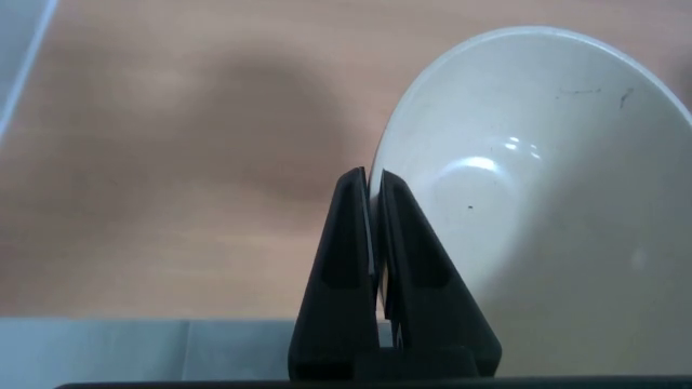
Give an estimate of the distance between the surface at (52, 171) and the deep cream bowl at (519, 162). Use a full sentence.
The distance from the surface at (52, 171) to the deep cream bowl at (519, 162) is 34.0 centimeters.
Give an estimate of the distance between the surface at (588, 19) and the surface at (307, 106). Use a full sentence.
The distance from the surface at (588, 19) to the surface at (307, 106) is 39.7 centimeters.
Give an estimate of the distance between the surface at (150, 168) and the surface at (547, 251). Use a full sentence.
The distance from the surface at (150, 168) to the surface at (547, 251) is 30.7 centimeters.
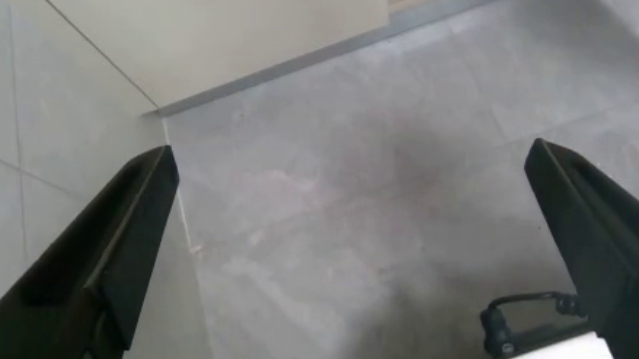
Give an estimate of the distance between the grey floor tiles at (408, 204) and the surface at (371, 271). Use a full sentence.
The distance from the grey floor tiles at (408, 204) to the surface at (371, 271) is 11.8 centimeters.
Give an estimate of the distance between the surface at (401, 101) and the surface at (385, 175). Use a full sentence.
The distance from the surface at (401, 101) to the surface at (385, 175) is 13.4 centimeters.
Give an estimate of the distance between the surface at (476, 329) and the surface at (590, 141). Use a full sentence.
The distance from the surface at (476, 329) to the surface at (590, 141) is 34.1 centimeters.
